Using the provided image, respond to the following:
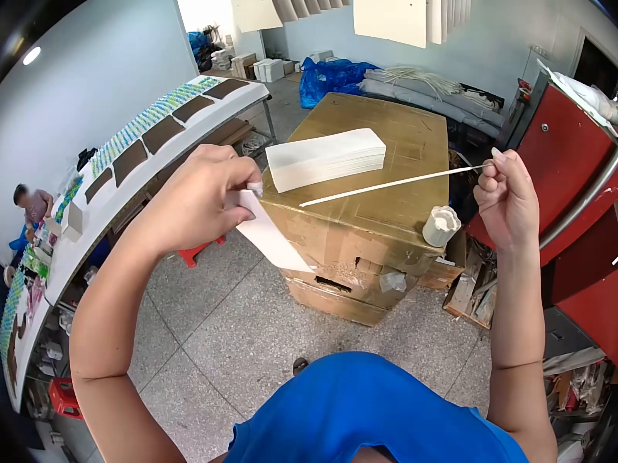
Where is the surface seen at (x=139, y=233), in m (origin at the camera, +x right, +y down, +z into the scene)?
(-0.158, 0.001, 0.179)

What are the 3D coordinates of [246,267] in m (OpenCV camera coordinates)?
(-0.416, 0.243, 1.535)

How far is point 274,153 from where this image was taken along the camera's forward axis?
1.779ft

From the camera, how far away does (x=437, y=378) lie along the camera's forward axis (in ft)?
3.334

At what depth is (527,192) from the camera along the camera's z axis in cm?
17.7

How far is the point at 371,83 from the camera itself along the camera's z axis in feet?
7.372

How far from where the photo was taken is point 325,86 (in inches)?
93.64

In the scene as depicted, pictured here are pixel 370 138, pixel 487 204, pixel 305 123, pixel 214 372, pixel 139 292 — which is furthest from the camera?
pixel 214 372

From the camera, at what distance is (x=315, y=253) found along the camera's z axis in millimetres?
699

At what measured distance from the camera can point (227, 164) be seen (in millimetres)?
209

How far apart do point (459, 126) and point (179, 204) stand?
8.326 feet

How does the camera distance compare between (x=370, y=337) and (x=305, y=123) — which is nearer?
(x=305, y=123)

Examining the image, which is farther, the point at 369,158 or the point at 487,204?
the point at 369,158

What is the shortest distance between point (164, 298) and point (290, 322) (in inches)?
37.91

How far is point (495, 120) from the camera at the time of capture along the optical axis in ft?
5.144

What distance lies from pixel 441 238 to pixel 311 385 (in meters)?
0.371

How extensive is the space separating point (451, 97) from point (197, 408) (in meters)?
3.393

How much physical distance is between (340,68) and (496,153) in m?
3.163

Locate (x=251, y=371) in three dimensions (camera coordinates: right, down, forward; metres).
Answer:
(-0.348, 0.823, 1.187)

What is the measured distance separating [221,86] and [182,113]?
41.4cm

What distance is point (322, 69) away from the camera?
98.57 inches

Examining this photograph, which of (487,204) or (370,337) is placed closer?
(487,204)

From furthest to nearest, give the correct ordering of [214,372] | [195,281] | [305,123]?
1. [195,281]
2. [214,372]
3. [305,123]
